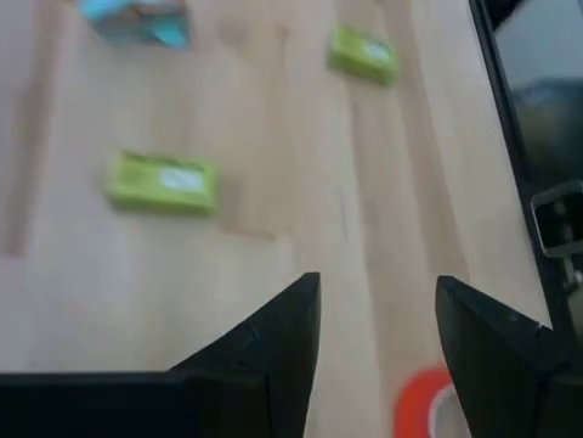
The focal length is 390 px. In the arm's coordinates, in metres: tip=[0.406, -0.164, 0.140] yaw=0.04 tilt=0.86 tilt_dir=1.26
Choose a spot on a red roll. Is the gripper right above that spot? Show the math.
Red roll: pixel (419, 402)
Going straight down, the gripper lands at: (283, 347)
Gap right in the picture: about 0.074 m
Gap up in the picture: about -0.026 m
Picture right, in the arm's axes = (cos(yaw), sin(yaw)) = (cos(0.04), sin(0.04)) = (0.999, 0.040)
Picture up, in the arm's axes = (-sin(yaw), cos(yaw)) = (-0.040, 0.999)
Move = gap right * picture right + gap up * picture up = 0.074 * (0.999, 0.040) + (-0.026) * (-0.040, 0.999) = (0.075, -0.023) m
New position = tip + move = (0.406, -0.164) + (0.075, -0.023) = (0.481, -0.187) m
Length of the move = sqrt(0.075^2 + (-0.023)^2) = 0.078 m
Lined up (within 0.02 m)? 0.078 >= 0.02, so no
